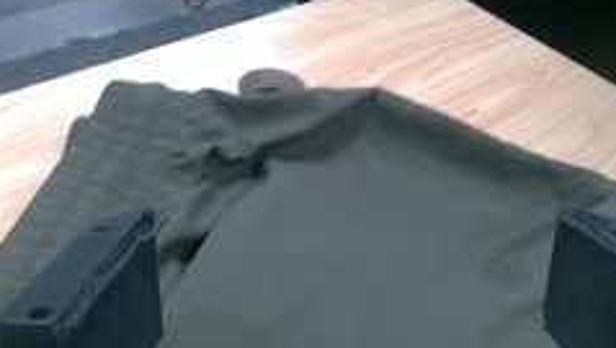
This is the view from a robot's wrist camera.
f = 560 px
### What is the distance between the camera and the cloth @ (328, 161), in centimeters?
I'd estimate 30 centimetres.

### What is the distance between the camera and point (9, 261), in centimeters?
I'd estimate 22 centimetres.

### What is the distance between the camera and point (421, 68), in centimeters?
I'd estimate 45 centimetres.

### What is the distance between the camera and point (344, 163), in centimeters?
I'd estimate 30 centimetres.

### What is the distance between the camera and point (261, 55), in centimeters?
I'd estimate 43 centimetres.

